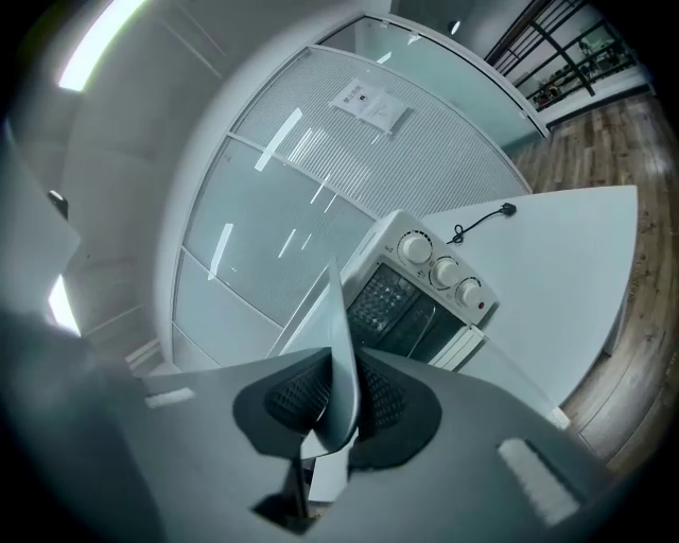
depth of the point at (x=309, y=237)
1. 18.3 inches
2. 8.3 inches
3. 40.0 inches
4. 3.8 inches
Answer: 3
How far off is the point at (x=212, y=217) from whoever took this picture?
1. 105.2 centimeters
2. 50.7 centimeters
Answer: 1
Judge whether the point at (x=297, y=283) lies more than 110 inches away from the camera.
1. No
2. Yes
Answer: 1
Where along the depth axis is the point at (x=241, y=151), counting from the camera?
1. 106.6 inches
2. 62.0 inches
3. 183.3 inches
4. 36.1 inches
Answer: 4
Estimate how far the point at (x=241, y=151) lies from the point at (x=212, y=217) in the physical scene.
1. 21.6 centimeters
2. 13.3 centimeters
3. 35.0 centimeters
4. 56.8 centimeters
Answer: 4
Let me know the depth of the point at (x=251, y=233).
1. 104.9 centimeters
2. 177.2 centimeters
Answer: 1
